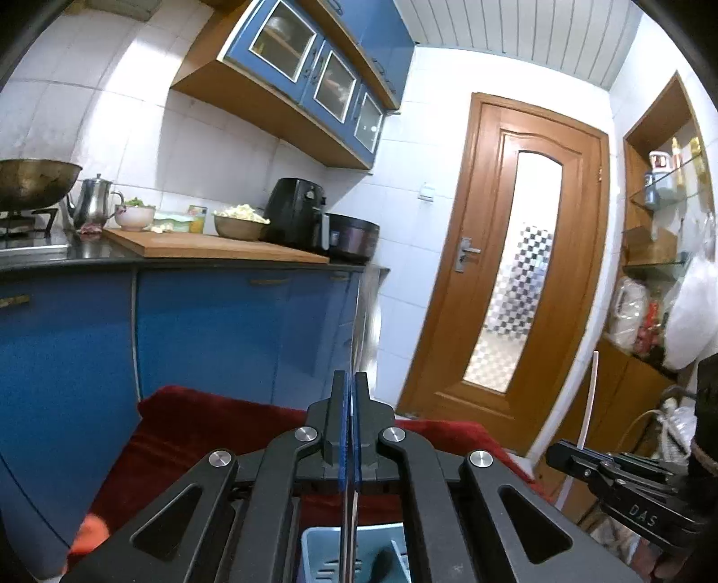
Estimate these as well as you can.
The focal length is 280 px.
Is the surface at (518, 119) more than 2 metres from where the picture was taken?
nope

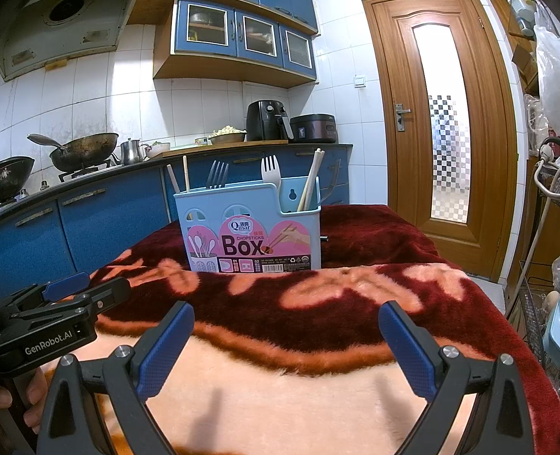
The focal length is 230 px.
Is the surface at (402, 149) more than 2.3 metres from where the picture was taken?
nope

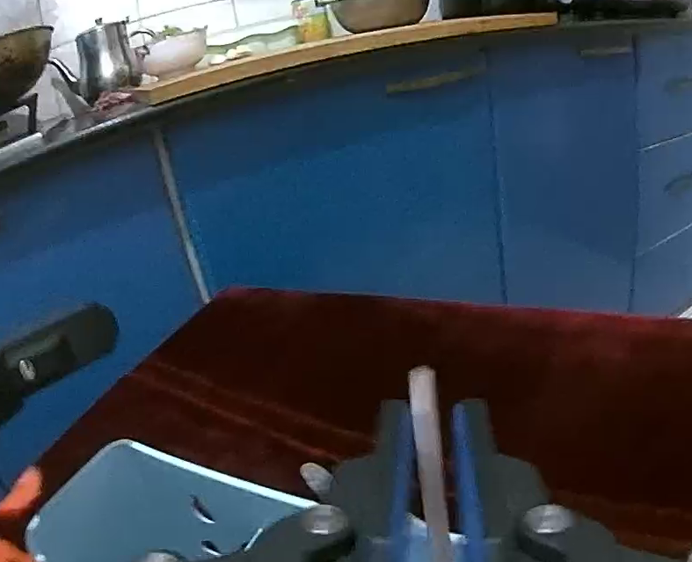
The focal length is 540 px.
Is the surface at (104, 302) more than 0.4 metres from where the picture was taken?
yep

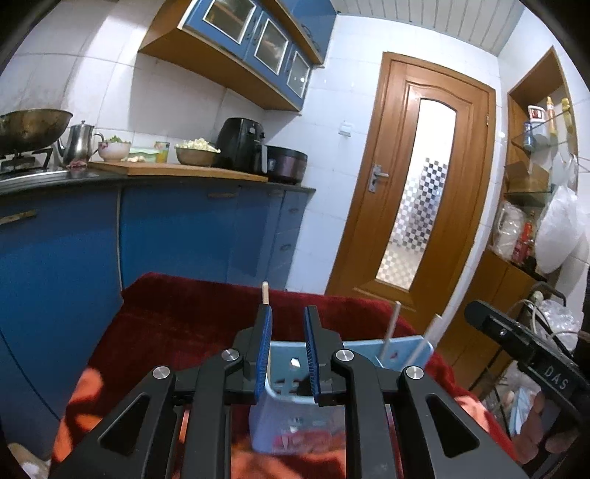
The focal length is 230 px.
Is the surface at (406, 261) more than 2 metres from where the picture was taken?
nope

